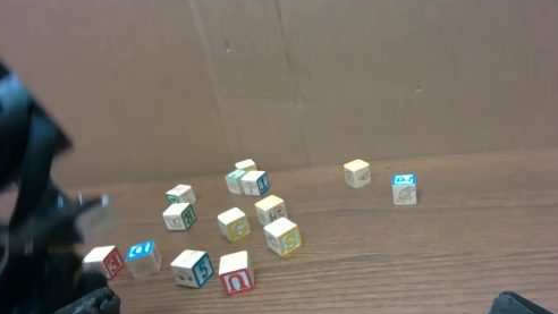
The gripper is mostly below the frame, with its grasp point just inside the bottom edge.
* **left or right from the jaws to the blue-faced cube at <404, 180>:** right
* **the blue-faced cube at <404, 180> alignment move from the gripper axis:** 4.5 inches to the right; 5.3 inches down
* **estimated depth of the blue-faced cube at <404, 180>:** 18.9 inches
